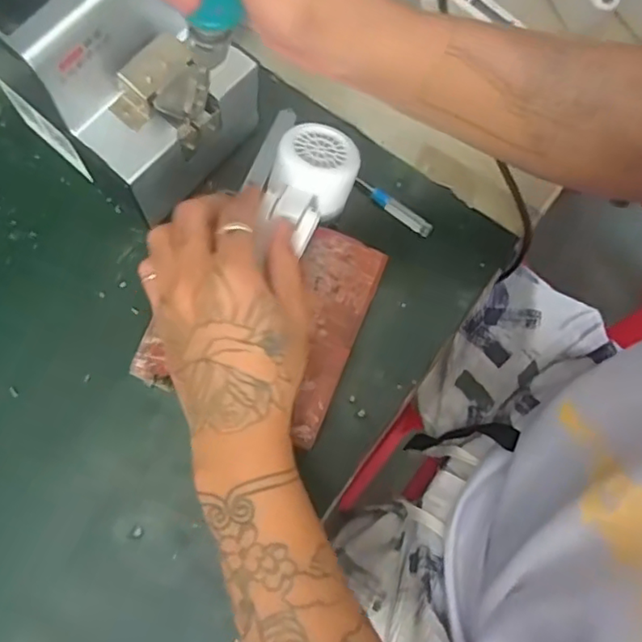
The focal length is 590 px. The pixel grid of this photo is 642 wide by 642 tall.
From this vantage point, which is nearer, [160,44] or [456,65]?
[456,65]

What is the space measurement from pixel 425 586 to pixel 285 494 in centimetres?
26.4

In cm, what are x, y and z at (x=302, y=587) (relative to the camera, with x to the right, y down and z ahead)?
(-1.1, 13.7, 30.2)

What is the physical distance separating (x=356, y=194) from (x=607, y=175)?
0.182m

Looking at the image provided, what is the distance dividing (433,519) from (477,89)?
37.7cm

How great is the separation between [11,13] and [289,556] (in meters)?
0.389

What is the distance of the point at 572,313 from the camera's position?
25.07 inches

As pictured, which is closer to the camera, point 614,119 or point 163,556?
point 614,119

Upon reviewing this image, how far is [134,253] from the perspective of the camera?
0.437 metres

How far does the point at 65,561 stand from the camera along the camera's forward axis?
385mm

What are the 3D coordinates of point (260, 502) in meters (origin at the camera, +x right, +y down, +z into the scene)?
(-0.033, 0.095, 0.304)

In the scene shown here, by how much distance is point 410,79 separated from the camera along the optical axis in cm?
30.8

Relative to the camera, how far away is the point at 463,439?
59.5 centimetres

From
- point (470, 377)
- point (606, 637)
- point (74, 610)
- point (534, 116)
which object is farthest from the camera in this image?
point (470, 377)

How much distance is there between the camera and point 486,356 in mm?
611

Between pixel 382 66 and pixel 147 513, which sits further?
pixel 147 513

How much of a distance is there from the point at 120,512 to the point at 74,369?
10.7 centimetres

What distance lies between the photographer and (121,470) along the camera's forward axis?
0.402 m

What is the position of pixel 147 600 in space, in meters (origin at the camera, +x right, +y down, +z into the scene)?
(-0.117, 0.187, 0.382)

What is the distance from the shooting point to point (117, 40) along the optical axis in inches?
14.47

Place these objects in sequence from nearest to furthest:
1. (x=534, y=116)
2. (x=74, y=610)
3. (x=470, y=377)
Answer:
(x=534, y=116) → (x=74, y=610) → (x=470, y=377)

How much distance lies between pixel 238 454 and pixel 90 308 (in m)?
0.190

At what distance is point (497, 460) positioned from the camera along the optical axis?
53.0 cm
